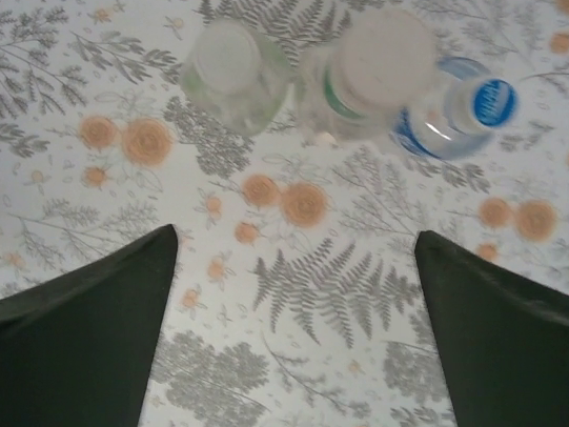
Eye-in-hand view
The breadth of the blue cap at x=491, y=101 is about 21 millimetres.
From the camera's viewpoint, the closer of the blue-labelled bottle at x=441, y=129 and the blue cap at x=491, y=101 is the blue cap.
